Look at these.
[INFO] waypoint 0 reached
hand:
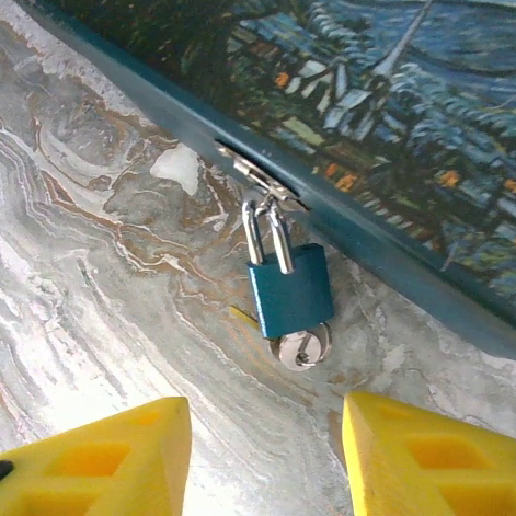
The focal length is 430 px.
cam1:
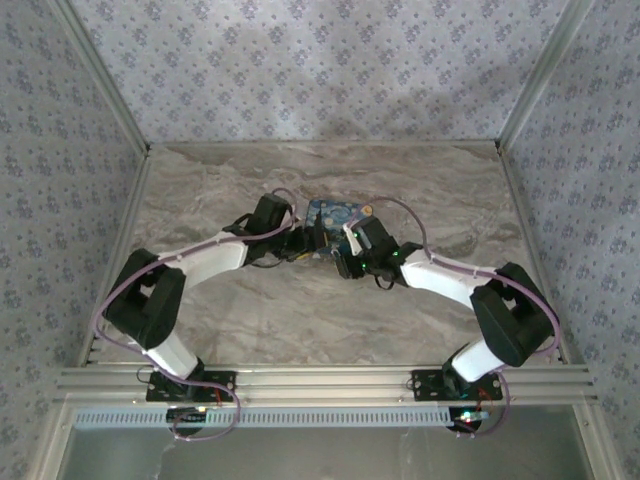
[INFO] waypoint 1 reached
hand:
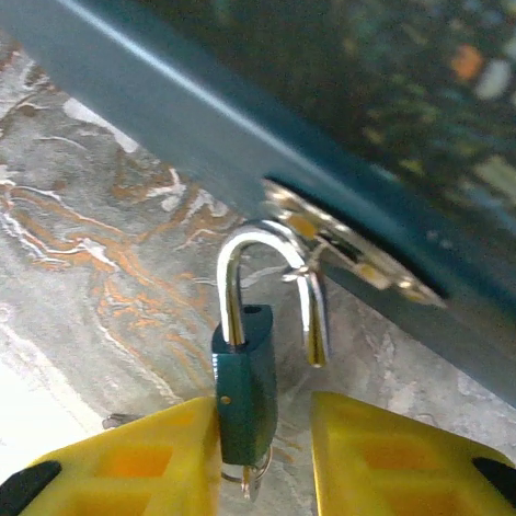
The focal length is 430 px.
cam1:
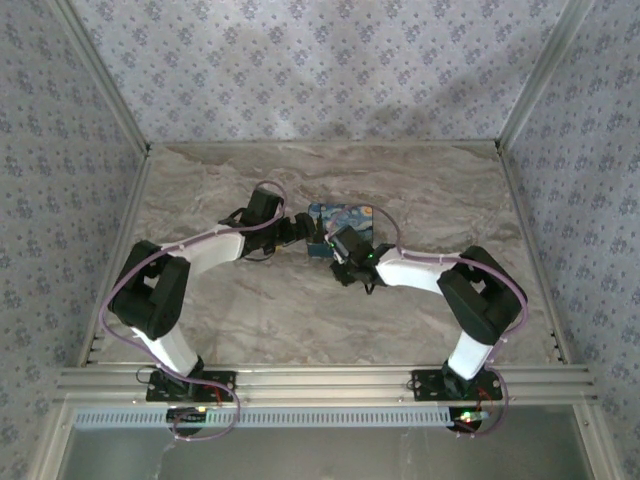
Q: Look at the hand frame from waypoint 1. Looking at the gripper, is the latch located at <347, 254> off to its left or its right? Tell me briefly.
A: Looks like right.
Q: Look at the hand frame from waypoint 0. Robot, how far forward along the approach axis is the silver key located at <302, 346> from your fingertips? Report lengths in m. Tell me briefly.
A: The silver key located at <302, 346>: 0.049 m.
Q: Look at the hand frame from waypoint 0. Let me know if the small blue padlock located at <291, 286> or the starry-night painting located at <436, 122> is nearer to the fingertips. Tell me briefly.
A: It would be the small blue padlock.
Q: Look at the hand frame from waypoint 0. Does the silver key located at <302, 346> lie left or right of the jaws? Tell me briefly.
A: That's right.
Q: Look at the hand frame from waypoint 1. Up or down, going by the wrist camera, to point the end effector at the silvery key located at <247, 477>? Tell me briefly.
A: Move down in the image.
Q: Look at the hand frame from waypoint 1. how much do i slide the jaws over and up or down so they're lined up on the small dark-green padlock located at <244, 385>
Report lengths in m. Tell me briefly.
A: Translate 0.004 m left and 0.013 m up.
